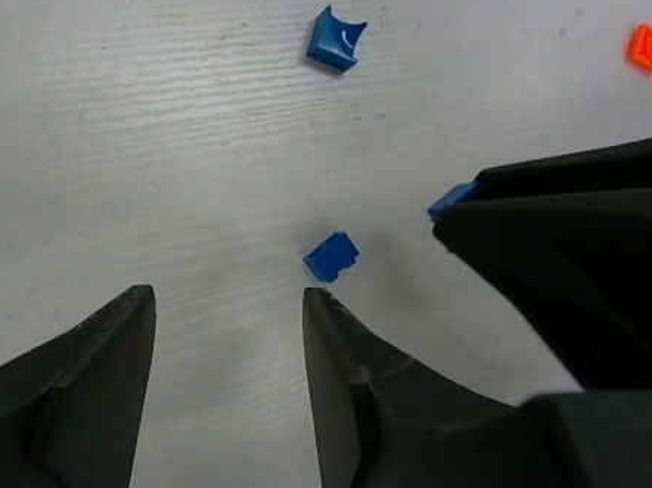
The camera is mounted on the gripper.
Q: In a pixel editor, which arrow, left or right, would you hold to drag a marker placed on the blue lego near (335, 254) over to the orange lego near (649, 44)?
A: Right
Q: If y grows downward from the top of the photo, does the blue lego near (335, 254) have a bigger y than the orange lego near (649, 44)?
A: Yes
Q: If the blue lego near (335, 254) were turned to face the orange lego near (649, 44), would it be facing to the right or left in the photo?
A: Right
